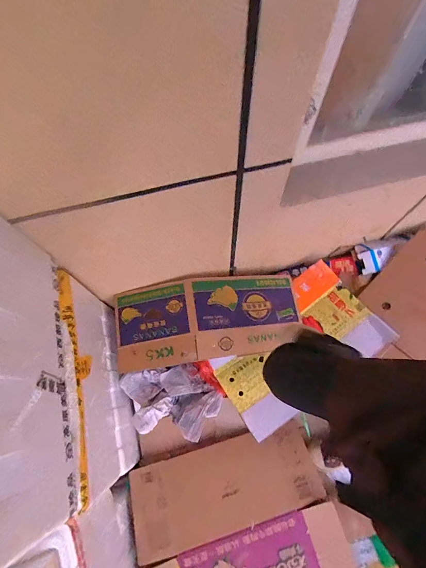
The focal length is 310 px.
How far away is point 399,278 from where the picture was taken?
1.228 m

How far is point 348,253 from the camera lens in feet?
4.378

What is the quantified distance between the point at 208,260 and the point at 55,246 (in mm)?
518

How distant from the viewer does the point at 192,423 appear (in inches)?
41.88

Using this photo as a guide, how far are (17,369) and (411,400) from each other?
0.657 m

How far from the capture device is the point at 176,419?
3.646 ft

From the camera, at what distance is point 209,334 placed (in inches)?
43.68

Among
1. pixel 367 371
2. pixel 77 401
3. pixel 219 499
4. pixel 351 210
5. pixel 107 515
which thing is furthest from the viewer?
pixel 351 210

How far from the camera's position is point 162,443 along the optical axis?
1.195 meters

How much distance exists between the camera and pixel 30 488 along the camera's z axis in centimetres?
53.1

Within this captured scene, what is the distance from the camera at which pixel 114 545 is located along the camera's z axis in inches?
34.37

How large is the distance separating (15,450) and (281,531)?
0.894 metres

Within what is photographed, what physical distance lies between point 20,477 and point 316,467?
95.9cm

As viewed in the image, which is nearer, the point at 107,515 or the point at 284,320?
the point at 107,515

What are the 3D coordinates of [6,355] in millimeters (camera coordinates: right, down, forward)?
(-361, 125, 545)

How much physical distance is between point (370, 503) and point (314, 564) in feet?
2.462

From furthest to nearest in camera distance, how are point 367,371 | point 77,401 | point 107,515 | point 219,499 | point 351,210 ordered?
point 351,210 > point 219,499 > point 107,515 > point 77,401 > point 367,371

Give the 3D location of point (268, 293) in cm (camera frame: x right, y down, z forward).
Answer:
(22.0, 3.8, 123.9)

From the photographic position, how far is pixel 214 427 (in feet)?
3.852

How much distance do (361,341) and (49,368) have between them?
1052mm

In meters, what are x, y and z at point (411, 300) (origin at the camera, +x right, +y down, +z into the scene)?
(0.760, 0.062, 1.194)

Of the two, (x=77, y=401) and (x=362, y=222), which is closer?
(x=77, y=401)

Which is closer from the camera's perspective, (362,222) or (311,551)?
(311,551)
